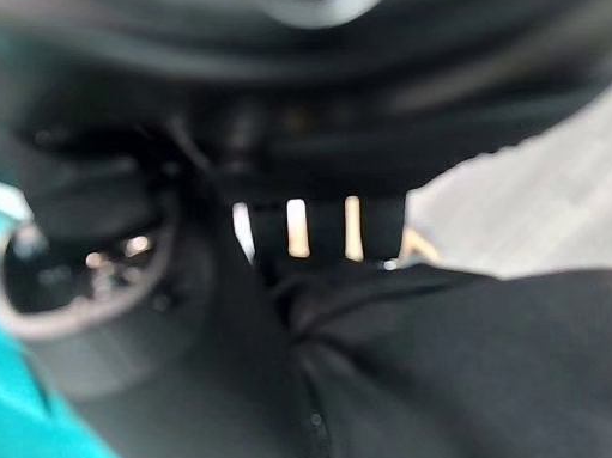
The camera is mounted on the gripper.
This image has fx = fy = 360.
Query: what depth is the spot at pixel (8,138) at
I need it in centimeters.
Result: 5.5 cm
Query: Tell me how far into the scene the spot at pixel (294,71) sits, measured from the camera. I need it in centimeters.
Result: 4.7 cm
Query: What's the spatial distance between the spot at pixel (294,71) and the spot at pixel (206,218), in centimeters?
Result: 3.0 cm
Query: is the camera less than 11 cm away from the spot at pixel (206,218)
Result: yes
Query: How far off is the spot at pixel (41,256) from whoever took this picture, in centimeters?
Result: 6.2 cm
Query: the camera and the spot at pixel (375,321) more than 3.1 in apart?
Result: yes
